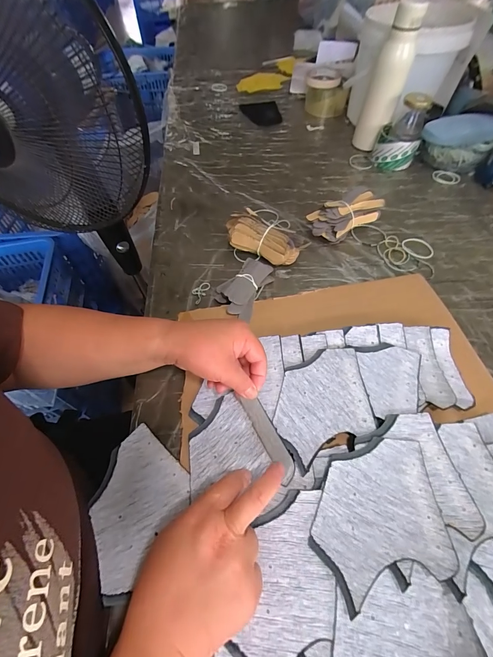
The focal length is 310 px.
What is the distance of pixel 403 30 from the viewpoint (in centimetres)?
49.7

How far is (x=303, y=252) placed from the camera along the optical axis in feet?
1.676

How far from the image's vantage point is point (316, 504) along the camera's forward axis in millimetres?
305

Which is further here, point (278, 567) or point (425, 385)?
point (425, 385)

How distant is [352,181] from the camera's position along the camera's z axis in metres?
0.607

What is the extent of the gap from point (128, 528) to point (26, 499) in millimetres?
123

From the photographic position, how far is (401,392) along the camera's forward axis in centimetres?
36.4

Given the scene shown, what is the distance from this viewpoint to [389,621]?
0.261m

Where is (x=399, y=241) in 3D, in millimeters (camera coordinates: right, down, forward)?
(254, -151, 518)

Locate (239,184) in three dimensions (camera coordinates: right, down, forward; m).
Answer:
(-0.016, -0.296, 0.592)

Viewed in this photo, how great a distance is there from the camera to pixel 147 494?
31.5cm

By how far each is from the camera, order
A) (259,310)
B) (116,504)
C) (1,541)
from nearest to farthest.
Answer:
(1,541), (116,504), (259,310)

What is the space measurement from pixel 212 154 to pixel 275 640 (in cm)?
75.5

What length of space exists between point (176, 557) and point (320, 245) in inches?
17.43

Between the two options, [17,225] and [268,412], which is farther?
[17,225]

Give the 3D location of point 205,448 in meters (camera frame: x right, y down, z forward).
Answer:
(-0.045, 0.123, 0.335)

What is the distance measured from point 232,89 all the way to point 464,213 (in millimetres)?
745

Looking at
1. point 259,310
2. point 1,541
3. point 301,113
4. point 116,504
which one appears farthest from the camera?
point 301,113

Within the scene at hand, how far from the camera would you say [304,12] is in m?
1.077

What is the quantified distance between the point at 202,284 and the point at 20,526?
0.332 metres

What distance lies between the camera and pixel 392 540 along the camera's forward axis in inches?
11.19

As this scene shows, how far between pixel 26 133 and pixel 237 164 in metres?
0.411

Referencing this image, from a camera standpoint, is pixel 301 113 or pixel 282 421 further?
pixel 301 113
